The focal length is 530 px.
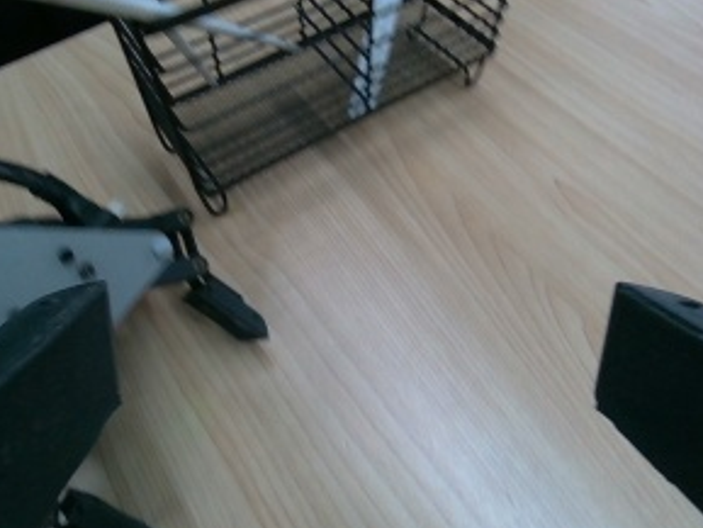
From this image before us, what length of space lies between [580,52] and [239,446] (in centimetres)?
33.5

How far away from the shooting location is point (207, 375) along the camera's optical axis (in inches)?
9.90

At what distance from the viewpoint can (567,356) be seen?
9.99 inches

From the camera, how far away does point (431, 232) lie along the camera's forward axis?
0.962 ft

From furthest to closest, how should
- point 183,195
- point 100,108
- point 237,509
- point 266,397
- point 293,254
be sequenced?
point 100,108 > point 183,195 > point 293,254 > point 266,397 > point 237,509

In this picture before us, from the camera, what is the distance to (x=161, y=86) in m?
0.224

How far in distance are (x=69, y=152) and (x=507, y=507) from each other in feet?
1.067

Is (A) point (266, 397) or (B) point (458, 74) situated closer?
(A) point (266, 397)

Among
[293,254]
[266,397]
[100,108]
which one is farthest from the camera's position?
[100,108]

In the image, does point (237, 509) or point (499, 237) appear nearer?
point (237, 509)

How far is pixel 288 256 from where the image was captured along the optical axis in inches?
11.31

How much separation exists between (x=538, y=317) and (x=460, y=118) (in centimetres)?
14.2

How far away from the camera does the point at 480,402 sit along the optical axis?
243 mm

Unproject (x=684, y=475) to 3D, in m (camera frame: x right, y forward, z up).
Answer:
(0.050, 0.082, -0.032)

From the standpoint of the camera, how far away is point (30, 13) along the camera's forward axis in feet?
3.301

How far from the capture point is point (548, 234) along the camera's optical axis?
0.952ft

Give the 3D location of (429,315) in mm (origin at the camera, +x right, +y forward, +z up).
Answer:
(38, 266, -25)

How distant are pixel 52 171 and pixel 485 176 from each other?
270mm

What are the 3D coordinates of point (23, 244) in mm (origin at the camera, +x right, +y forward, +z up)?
(-91, 139, 5)

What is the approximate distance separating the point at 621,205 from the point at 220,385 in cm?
23.4

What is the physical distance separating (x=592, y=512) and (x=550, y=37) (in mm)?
307

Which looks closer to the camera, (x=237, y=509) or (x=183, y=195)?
(x=237, y=509)

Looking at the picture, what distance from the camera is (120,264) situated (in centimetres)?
15.5
